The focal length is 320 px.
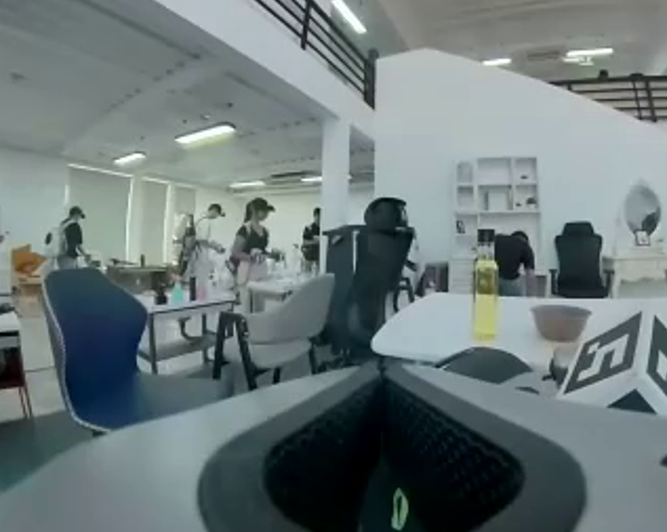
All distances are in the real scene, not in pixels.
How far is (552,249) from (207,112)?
4.480 m

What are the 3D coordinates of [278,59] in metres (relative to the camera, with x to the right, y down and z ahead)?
(-0.515, -1.750, 2.373)

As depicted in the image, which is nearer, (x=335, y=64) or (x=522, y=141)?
(x=522, y=141)

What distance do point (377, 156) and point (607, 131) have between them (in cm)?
289.8

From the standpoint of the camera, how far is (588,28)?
14.533 ft

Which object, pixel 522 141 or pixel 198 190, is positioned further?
pixel 198 190

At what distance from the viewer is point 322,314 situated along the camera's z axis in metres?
1.372

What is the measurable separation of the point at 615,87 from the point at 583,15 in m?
2.560

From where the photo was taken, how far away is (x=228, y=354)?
127.7 centimetres

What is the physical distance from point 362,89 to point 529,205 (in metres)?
2.821

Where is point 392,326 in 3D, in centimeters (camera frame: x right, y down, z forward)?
(11.8, 12.7, 64.2)

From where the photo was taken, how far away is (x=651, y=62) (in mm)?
4401

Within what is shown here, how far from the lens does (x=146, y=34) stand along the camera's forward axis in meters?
2.013

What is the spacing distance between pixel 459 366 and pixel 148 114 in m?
4.762

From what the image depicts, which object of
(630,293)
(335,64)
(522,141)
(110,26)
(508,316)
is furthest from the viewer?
(335,64)

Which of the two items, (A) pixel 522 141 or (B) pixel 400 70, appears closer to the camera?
(A) pixel 522 141

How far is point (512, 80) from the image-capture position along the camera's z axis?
3049mm

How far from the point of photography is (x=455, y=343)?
52.5cm

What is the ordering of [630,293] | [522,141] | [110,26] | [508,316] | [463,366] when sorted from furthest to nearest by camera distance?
[522,141]
[630,293]
[110,26]
[508,316]
[463,366]

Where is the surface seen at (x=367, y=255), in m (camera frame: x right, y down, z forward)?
(0.164, -0.050, 1.550)

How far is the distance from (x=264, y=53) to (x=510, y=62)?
23.210ft

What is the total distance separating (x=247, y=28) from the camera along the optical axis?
2015mm

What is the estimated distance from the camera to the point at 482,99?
323.2 centimetres
